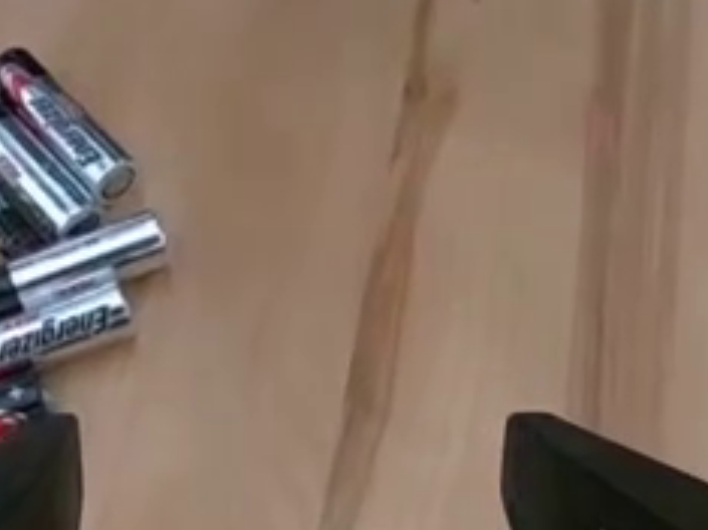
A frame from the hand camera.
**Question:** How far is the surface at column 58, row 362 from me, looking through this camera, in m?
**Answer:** Roughly 0.219 m

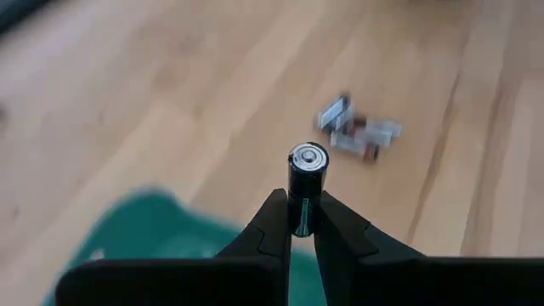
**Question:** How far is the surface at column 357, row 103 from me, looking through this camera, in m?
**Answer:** Roughly 0.315 m

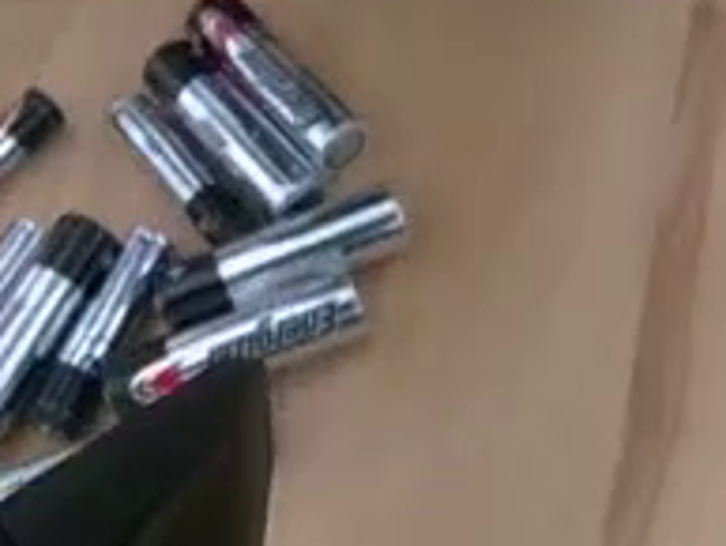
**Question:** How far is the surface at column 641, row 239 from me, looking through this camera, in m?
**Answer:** Roughly 0.239 m

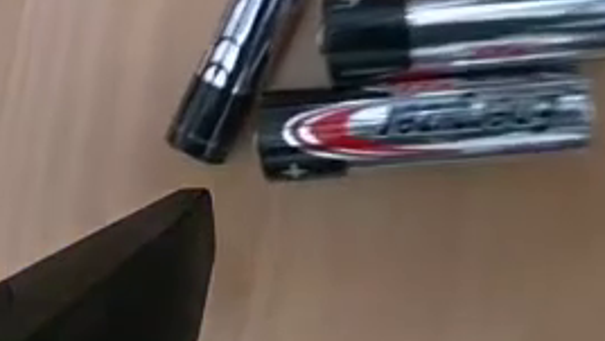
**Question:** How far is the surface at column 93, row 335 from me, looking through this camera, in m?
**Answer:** Roughly 0.078 m

